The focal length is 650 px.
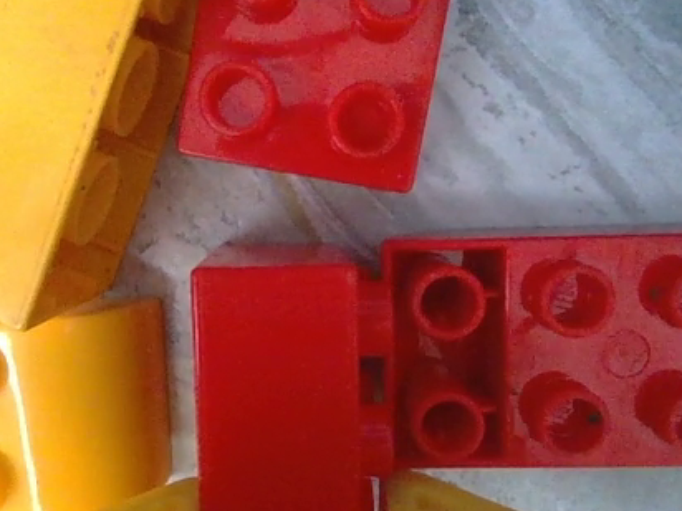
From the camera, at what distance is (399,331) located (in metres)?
0.09

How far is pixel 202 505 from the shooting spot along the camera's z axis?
0.07m

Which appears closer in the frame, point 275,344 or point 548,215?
point 275,344

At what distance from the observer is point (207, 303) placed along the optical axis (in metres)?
0.07

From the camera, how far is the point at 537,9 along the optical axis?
102 millimetres

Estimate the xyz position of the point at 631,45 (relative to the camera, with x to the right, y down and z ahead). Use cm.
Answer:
(4.4, -3.2, 10.3)

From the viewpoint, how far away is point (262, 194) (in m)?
0.10

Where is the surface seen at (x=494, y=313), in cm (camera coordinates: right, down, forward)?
(2.1, 0.8, 9.1)

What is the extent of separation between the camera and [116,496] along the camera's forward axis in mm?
94

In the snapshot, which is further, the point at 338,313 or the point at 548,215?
the point at 548,215

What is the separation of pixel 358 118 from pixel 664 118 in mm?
53

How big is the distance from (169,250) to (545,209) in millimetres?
60

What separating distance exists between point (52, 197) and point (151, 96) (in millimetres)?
27

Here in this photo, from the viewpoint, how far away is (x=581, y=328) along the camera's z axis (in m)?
0.09

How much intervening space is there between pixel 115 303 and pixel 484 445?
59 mm

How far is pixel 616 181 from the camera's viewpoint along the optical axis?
105 mm
